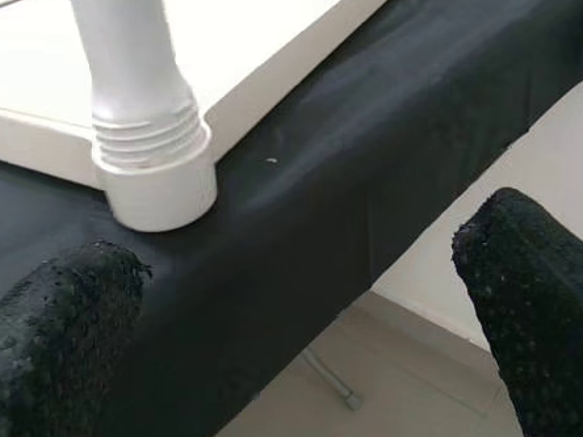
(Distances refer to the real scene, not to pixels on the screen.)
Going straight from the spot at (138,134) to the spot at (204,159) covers 4 cm.
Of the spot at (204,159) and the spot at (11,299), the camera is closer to the spot at (11,299).
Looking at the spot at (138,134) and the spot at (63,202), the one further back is the spot at (63,202).
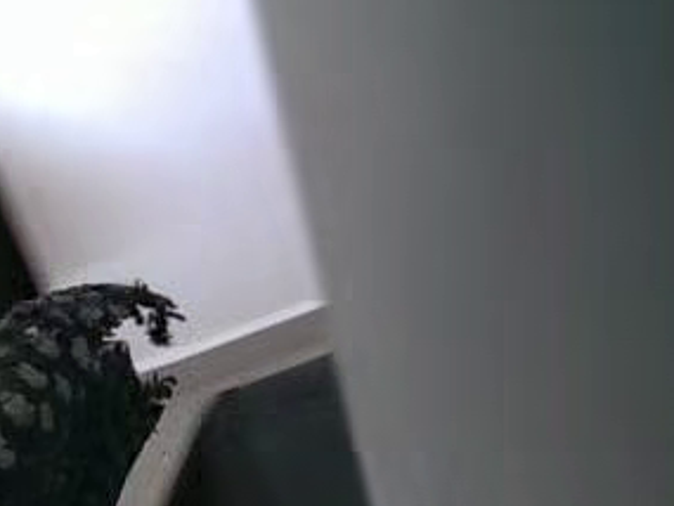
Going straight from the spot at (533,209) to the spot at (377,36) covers 2 cm.
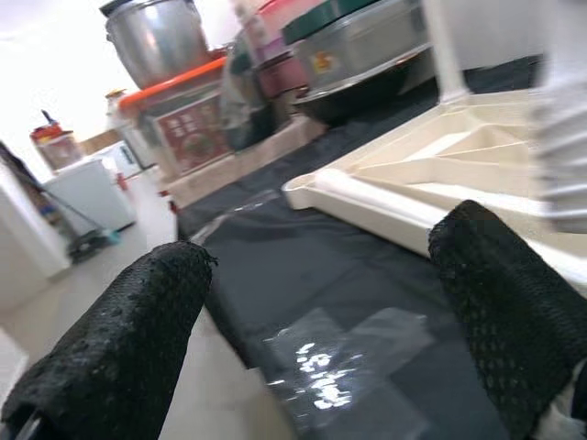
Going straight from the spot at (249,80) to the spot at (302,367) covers 106 cm.
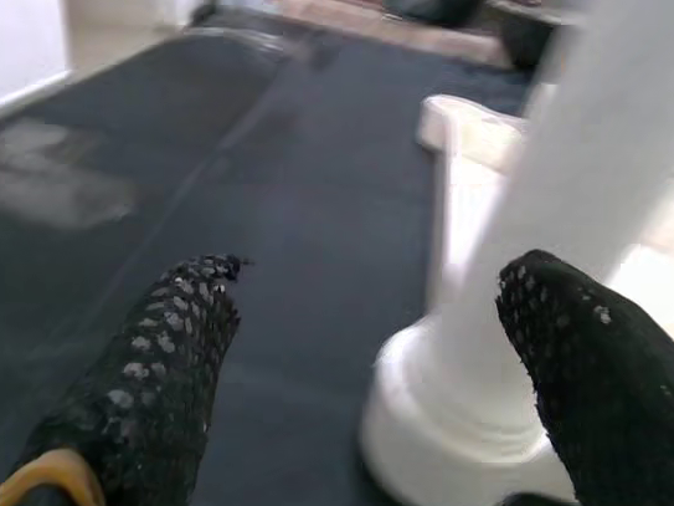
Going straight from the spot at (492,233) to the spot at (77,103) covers 31 cm.
